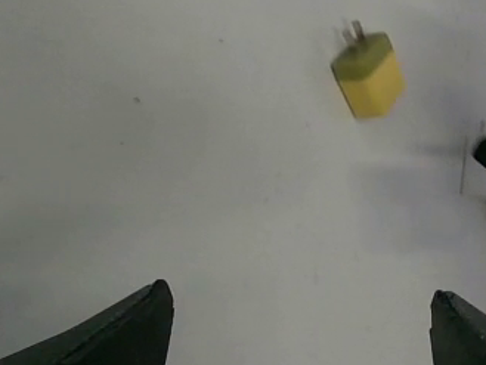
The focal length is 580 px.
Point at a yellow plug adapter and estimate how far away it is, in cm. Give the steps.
Location: (370, 76)
Edge pixels: (351, 31), (384, 115)
Size in the image = sqrt((384 - 351)^2 + (115 - 31)^2) = 90 px
Real size: about 6.4 cm
Distance = focal length * real size / size in the image = 580 * 6.4 / 90 = 41.2 cm
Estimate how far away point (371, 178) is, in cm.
43.3
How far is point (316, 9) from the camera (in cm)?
37.4
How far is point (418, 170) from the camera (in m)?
0.479
